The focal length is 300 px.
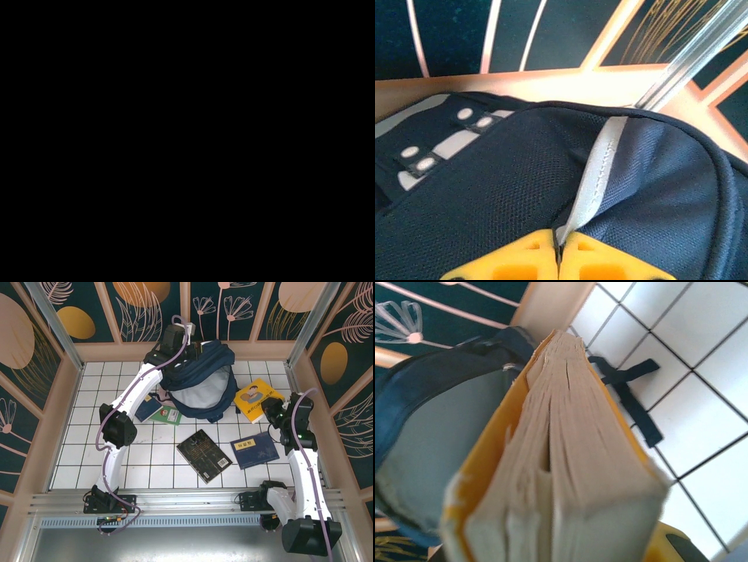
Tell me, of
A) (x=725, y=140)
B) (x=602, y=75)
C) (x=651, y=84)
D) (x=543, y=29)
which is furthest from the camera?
(x=651, y=84)

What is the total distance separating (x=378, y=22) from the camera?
255 millimetres

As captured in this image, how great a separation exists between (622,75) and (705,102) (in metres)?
0.198

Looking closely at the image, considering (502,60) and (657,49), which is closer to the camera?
(502,60)

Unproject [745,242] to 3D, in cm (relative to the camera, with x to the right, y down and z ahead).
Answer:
(8.5, 4.8, 13.9)

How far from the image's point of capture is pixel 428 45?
0.299m

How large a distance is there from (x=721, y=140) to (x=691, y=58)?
0.575 feet

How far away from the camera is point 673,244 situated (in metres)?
0.115

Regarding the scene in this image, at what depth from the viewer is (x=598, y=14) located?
387 mm

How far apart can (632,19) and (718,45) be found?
240 millimetres

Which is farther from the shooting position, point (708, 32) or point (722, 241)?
point (708, 32)

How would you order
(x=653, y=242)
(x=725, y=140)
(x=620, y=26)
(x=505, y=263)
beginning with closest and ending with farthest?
1. (x=505, y=263)
2. (x=653, y=242)
3. (x=620, y=26)
4. (x=725, y=140)

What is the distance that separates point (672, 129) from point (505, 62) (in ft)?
0.928

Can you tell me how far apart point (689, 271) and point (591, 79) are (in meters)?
0.437

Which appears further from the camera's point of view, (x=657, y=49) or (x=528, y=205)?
(x=657, y=49)

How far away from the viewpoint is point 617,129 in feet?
0.450

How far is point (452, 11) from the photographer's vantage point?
0.281 meters

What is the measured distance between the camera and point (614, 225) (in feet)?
0.369

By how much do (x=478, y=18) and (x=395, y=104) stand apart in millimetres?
145

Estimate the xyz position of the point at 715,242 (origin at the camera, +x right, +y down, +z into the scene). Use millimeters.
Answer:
(62, 41, 120)

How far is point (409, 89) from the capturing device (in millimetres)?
336

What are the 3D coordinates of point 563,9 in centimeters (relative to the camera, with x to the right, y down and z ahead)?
(0.2, -15.5, 35.0)

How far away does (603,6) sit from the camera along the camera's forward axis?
0.378m
